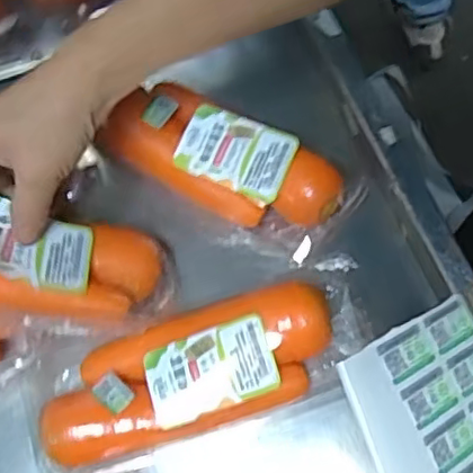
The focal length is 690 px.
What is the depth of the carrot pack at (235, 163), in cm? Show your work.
Opposite edges: (119, 101), (335, 226)
Physical size ≈ 18.4 cm
Size in the image = √((335 − 119)² + (226 − 101)²) = 250 px
Depth = focal length × physical size ÷ size in the image = 690 × 18.4 ÷ 250 = 50.8 cm
